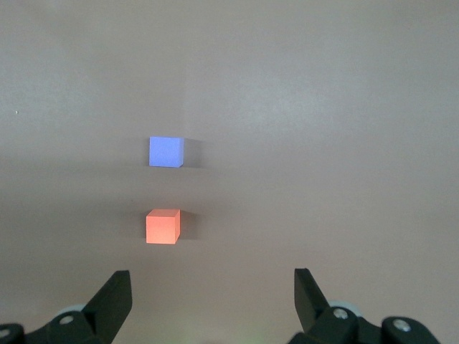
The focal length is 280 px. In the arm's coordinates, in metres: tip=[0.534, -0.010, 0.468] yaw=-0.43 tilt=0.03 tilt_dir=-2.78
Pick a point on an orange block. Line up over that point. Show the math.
Orange block: pixel (163, 221)
Where the gripper would land: (229, 170)
Gap right in the picture ≈ -0.140 m
Gap up in the picture ≈ -0.100 m
Picture right, in the arm's axes = (cos(yaw), sin(yaw)) = (cos(-0.43), sin(-0.43)) = (0.909, -0.417)
Picture up, in the arm's axes = (-sin(yaw), cos(yaw)) = (0.417, 0.909)
Move = gap right × picture right + gap up × picture up = -0.140 × (0.909, -0.417) + (-0.100) × (0.417, 0.909) = (-0.169, -0.033) m
Target = tip + move = (0.534, -0.010) + (-0.169, -0.033) = (0.365, -0.043) m
Distance to move = √((-0.169)² + (-0.033)²) = 0.172 m
Lined up to begin with (within 0.02 m)? 0.172 ≥ 0.02, so no
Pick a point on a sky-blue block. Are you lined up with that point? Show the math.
Sky-blue block: pixel (166, 150)
Where the gripper would land: (229, 170)
Gap right in the picture ≈ -0.125 m
Gap up in the picture ≈ 0.050 m
Picture right, in the arm's axes = (cos(yaw), sin(yaw)) = (cos(-0.43), sin(-0.43)) = (0.909, -0.417)
Picture up, in the arm's axes = (-sin(yaw), cos(yaw)) = (0.417, 0.909)
Move = gap right × picture right + gap up × picture up = -0.125 × (0.909, -0.417) + 0.050 × (0.417, 0.909) = (-0.093, 0.098) m
Target = tip + move = (0.534, -0.010) + (-0.093, 0.098) = (0.441, 0.088) m
Distance to move = √((-0.093)² + 0.098²) = 0.135 m
Lined up (within 0.02 m)? 0.135 ≥ 0.02, so no
